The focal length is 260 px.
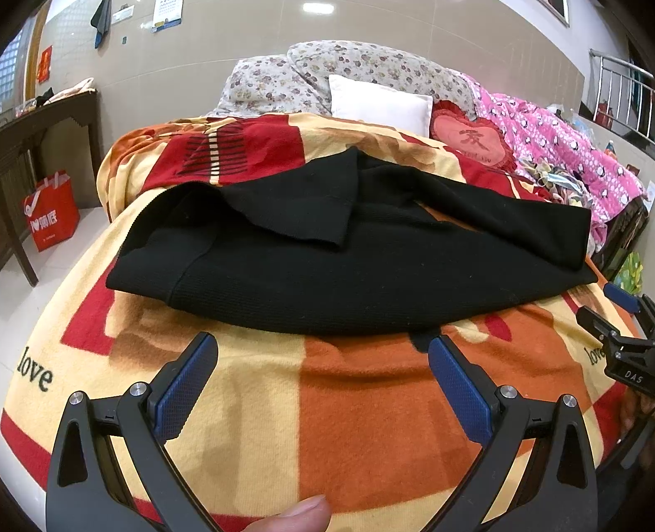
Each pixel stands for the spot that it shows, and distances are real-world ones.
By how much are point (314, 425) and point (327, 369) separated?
0.031 metres

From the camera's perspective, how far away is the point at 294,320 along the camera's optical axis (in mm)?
139

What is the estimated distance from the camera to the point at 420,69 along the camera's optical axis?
78.2 centimetres

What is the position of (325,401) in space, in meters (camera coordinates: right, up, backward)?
(-0.001, -0.070, -0.119)

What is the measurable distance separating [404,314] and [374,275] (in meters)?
0.037

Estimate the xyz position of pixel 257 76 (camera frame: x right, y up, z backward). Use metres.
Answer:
(-0.256, 0.708, -0.734)

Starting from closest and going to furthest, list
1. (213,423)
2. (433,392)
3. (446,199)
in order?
1. (213,423)
2. (433,392)
3. (446,199)

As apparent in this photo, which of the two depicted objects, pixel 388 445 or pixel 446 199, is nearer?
pixel 388 445

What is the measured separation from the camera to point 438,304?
0.168 m

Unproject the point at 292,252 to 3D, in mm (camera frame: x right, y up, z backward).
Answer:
(-25, 10, -187)

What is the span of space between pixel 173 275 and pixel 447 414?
0.579 feet

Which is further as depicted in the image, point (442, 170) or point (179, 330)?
point (442, 170)

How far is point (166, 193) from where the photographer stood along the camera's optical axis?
0.511 feet

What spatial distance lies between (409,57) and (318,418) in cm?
120.4

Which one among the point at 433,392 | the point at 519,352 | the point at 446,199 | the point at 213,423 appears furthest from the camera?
the point at 446,199

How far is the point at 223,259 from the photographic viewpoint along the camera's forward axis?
0.166 meters

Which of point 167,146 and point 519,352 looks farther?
point 167,146

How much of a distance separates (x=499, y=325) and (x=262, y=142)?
1.149 feet

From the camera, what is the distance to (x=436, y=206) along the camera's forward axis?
0.294 metres

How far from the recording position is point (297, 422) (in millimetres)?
108

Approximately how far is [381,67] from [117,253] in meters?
1.058

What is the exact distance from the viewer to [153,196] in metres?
0.253

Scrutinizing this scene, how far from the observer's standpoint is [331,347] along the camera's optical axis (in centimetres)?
13.4
